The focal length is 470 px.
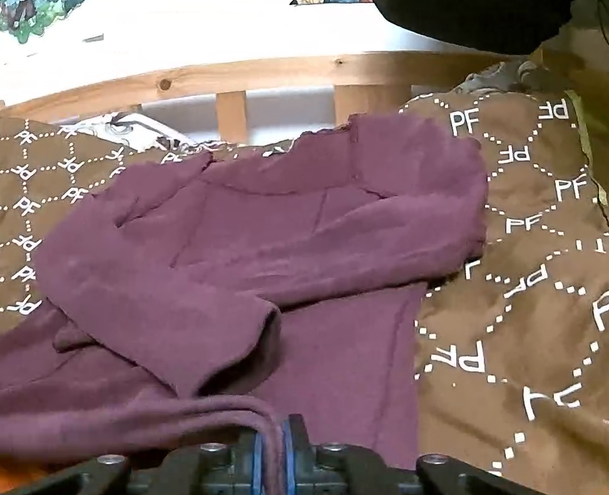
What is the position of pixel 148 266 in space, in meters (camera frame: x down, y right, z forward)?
(0.015, -0.143, 0.414)

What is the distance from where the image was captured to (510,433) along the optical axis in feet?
0.621

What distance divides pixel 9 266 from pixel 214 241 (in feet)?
0.843

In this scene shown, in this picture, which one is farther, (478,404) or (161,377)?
(161,377)

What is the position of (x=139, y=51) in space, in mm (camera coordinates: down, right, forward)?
(-372, -294, 774)

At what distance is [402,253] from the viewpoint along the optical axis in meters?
0.360

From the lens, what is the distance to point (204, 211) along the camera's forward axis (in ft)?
1.649

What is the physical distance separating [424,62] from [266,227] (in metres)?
0.412

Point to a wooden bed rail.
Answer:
(205,76)

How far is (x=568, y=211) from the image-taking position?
0.365m

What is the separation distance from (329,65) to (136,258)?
445mm

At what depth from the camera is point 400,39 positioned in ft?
2.374

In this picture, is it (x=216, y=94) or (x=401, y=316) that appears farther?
(x=216, y=94)

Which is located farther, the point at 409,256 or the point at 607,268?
the point at 409,256

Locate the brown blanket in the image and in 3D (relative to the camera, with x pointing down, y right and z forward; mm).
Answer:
[549,290], at (21, 149, 255)

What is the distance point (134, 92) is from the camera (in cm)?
74.5

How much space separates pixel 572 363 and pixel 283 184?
363mm

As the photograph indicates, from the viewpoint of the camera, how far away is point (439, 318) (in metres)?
0.302

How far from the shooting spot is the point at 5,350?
328 mm
